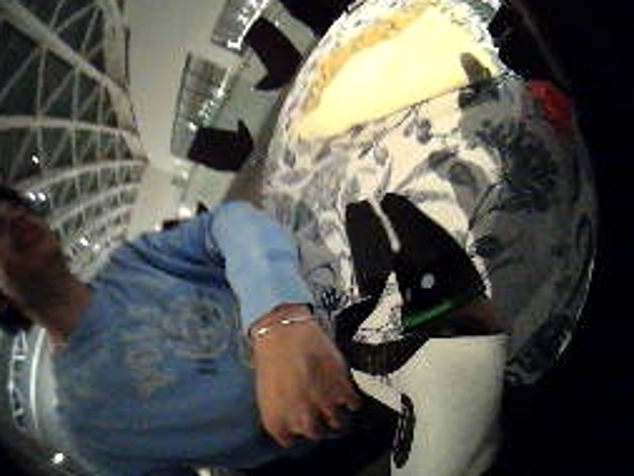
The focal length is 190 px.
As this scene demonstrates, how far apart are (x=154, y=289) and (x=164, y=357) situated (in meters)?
0.141

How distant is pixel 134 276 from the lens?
0.286 meters

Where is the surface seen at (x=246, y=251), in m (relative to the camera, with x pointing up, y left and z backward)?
(-0.020, 0.093, -0.251)

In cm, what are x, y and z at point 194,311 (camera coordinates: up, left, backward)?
(-14.3, 21.3, -29.6)

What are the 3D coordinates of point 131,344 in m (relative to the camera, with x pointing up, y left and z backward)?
(-0.193, 0.285, -0.202)

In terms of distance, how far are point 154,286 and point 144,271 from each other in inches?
1.94

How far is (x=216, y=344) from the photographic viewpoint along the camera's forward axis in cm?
27.5

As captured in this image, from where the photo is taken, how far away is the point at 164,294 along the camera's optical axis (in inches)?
11.43

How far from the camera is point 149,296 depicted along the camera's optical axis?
274 millimetres

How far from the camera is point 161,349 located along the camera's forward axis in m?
0.224

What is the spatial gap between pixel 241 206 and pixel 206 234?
9.6cm

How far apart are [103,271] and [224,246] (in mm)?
341

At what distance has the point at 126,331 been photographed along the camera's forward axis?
21.2 centimetres

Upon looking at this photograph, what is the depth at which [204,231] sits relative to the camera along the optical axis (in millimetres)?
344

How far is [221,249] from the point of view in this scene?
0.300m

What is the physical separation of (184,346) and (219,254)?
181 millimetres

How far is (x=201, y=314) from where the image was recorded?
0.300 metres

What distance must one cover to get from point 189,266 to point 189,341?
0.495 feet
